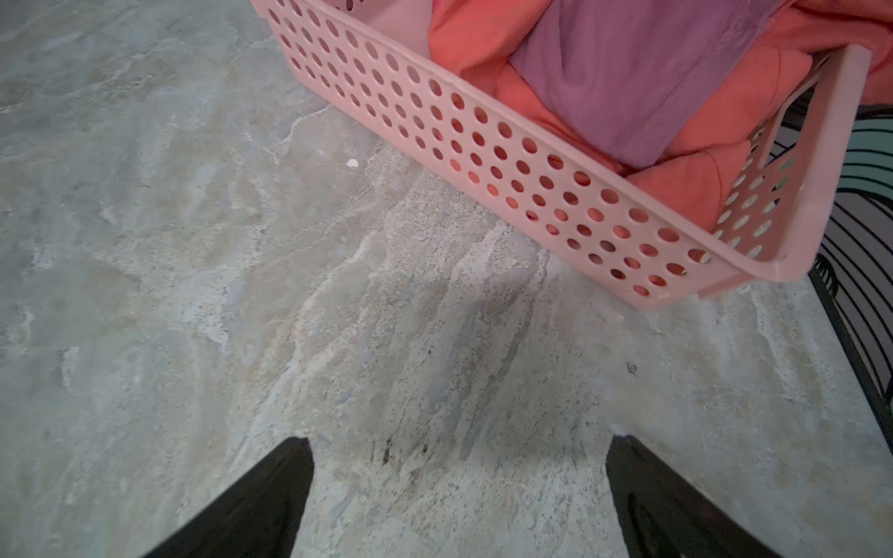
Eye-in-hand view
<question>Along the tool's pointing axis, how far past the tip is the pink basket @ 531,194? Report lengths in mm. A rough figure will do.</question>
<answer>119 mm.</answer>
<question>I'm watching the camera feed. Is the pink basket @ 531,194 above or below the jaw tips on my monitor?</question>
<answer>Above.</answer>
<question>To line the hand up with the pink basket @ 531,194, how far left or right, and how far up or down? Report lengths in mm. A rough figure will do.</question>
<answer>Right by 44 mm, up by 46 mm.</answer>
